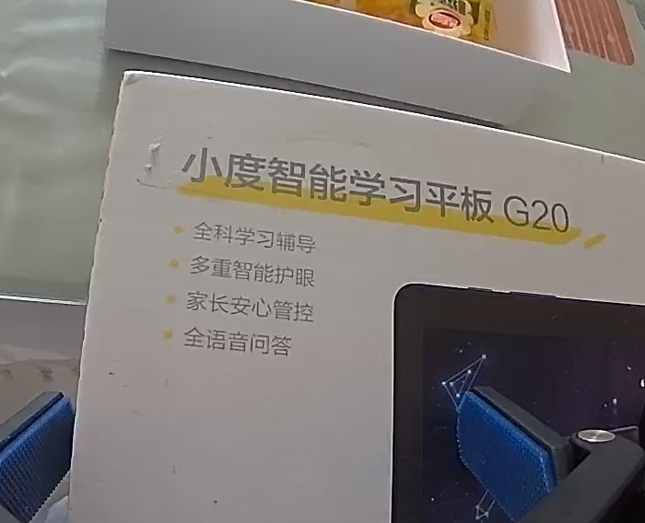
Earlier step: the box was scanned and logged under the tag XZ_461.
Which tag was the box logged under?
XZ_461
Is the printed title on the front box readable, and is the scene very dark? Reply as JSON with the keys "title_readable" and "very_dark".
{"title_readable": true, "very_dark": false}
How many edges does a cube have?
A cube has twelve edges.
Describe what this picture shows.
A white box for a learning tablet with Chinese text on it sits between two blue-padded gripper fingers, with another white box holding yellow packaging behind it.
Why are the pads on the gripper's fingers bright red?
They aren't red; the pads are blue.
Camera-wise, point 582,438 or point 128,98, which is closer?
The closer one is point 582,438.
